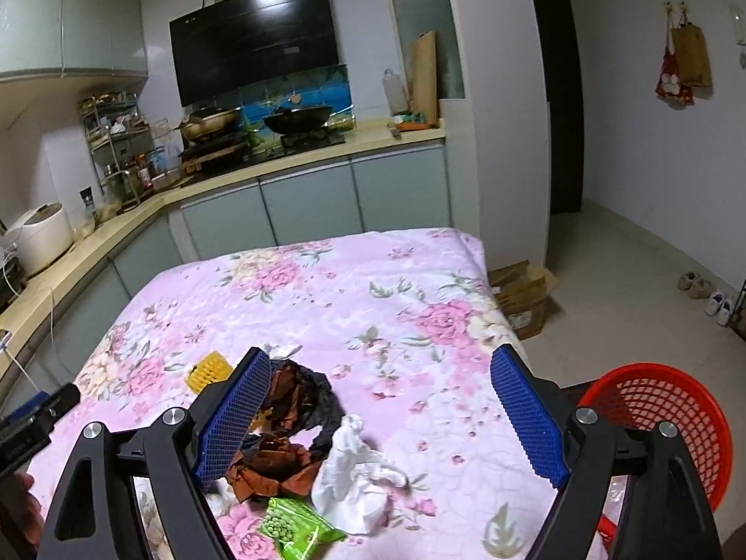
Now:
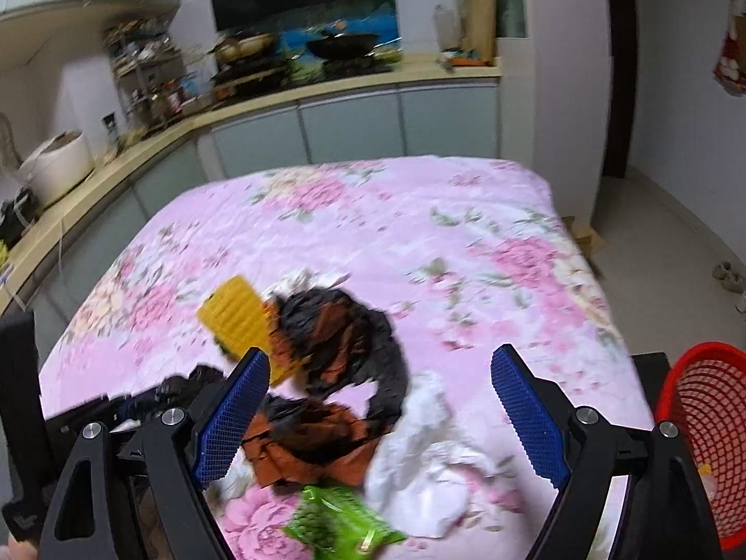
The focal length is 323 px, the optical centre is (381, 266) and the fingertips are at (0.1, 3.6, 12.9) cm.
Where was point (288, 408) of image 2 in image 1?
[253, 440]
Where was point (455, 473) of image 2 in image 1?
[378, 486]
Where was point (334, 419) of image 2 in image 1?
[285, 448]
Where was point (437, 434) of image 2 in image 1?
[358, 457]
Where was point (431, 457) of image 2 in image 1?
[357, 474]
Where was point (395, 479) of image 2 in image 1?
[333, 491]
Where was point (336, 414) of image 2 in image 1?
[286, 444]
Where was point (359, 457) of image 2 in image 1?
[305, 475]
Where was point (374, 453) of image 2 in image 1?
[317, 473]
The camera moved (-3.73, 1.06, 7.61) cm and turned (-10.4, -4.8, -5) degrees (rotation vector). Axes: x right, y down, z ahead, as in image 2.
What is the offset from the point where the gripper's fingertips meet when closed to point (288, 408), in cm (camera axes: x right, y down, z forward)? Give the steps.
In image 1: (253, 440)
Lens distortion: too large to triangulate
Depth by eye ≈ 13.4 cm
Right of the camera ≈ -4.3 cm
Down from the camera ≈ 6.5 cm
From the fingertips = (right, down, depth) - fingertips = (-4.3, 6.5, 13.4) - (0.1, 3.6, 12.9) = (-4.4, 2.9, 0.5) cm
Would the fingertips close on that exact spot? no
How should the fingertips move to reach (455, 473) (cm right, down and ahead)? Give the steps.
In image 1: (378, 486)
Lens distortion: too large to triangulate
Depth by eye ≈ 14.5 cm
Right of the camera ≈ 4.0 cm
Down from the camera ≈ 11.2 cm
From the fingertips = (right, down, depth) - fingertips = (4.0, 11.2, 14.5) - (0.1, 3.6, 12.9) = (3.9, 7.6, 1.6) cm
Would the fingertips close on that exact spot? no
